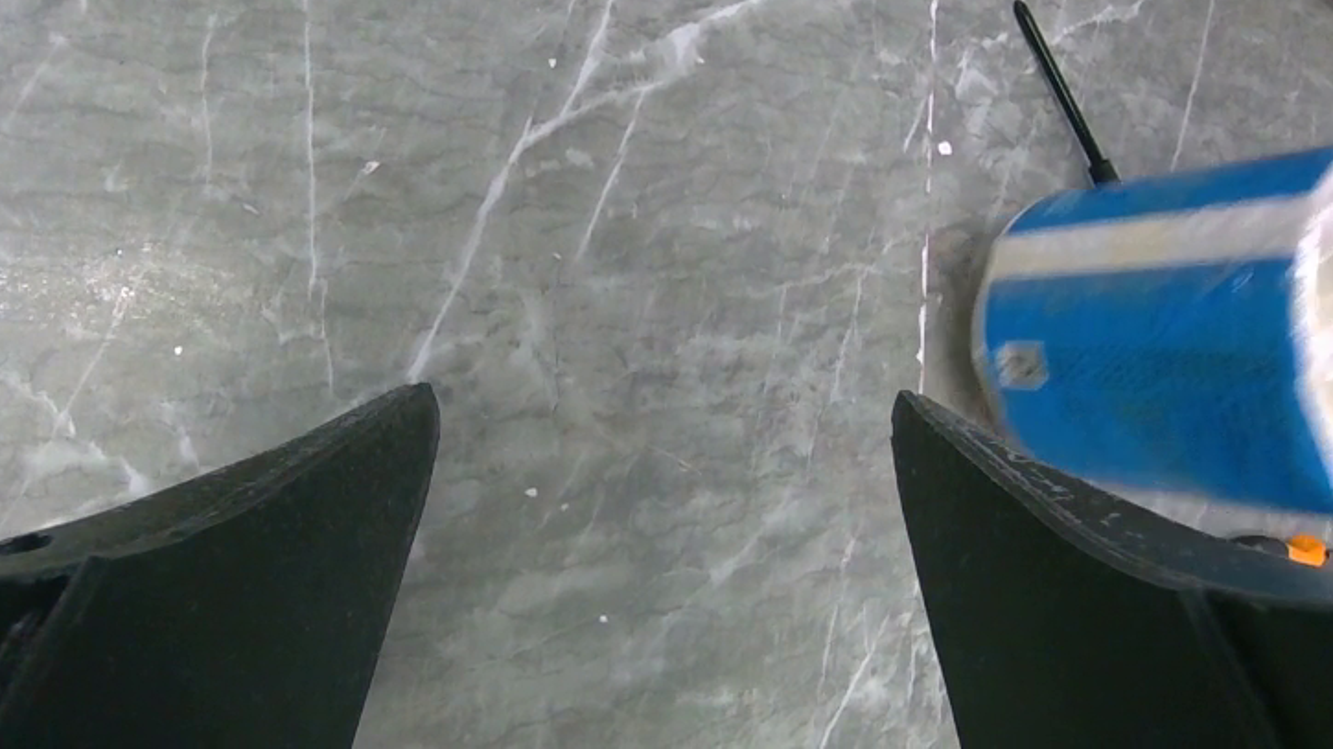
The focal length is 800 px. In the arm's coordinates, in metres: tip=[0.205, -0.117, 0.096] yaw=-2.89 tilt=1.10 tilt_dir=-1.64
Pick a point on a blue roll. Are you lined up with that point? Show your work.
Blue roll: pixel (1186, 370)
Where the gripper would land if lowered straight down: (508, 403)
Gap right in the picture ≈ 0.158 m
Gap up in the picture ≈ 0.011 m
Picture right, in the arm's axes = (cos(yaw), sin(yaw)) = (cos(-2.89), sin(-2.89)) = (-0.969, -0.249)
Picture up, in the arm's axes = (-sin(yaw), cos(yaw)) = (0.249, -0.969)
Move = gap right × picture right + gap up × picture up = 0.158 × (-0.969, -0.249) + 0.011 × (0.249, -0.969) = (-0.150, -0.050) m
New position = tip + move = (0.205, -0.117) + (-0.150, -0.050) = (0.055, -0.167) m
Distance to move = √((-0.150)² + (-0.050)²) = 0.158 m
Lined up (within 0.02 m)? 0.158 ≥ 0.02, so no
